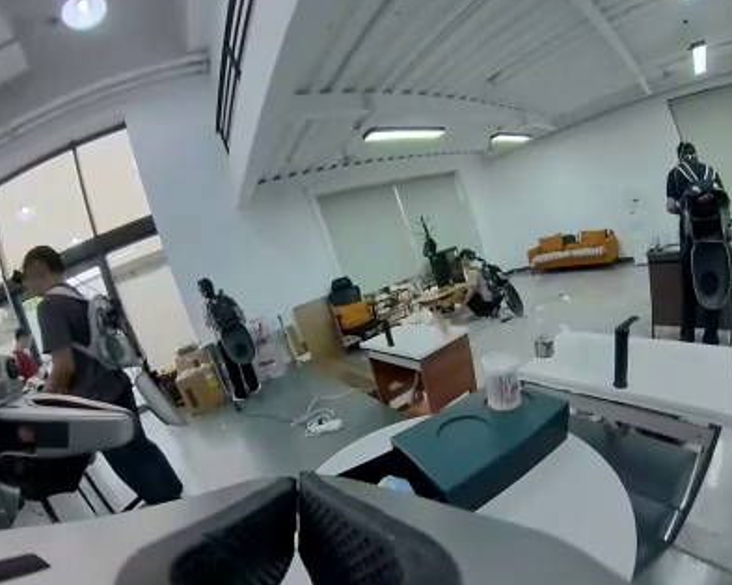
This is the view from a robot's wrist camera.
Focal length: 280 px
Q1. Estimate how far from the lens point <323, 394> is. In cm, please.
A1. Approx. 273.8 cm.

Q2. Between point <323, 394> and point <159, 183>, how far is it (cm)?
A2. Approx. 406.1 cm.

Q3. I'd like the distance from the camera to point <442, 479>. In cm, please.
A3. Approx. 34.3 cm.

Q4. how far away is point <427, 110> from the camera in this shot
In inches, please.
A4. Approx. 151.0 in.

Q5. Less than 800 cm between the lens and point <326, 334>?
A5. Yes.

